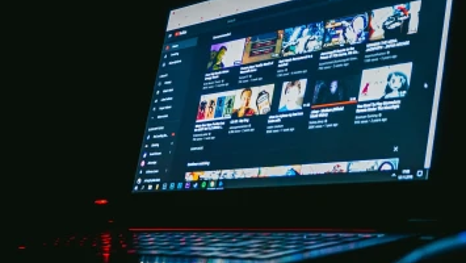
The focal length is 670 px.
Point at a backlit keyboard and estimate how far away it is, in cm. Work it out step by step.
Position in the image: (213, 243)
Edges: (47, 243), (383, 236)
Size in the image = sqrt((383 - 47)**2 + (243 - 236)**2) = 336 px
Actual size ~ 30.5 cm
Distance = focal length * actual size / size in the image = 670 * 30.5 / 336 = 60.8 cm
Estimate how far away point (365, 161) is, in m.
0.699
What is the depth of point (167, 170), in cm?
86.1
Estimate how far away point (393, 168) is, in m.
0.680
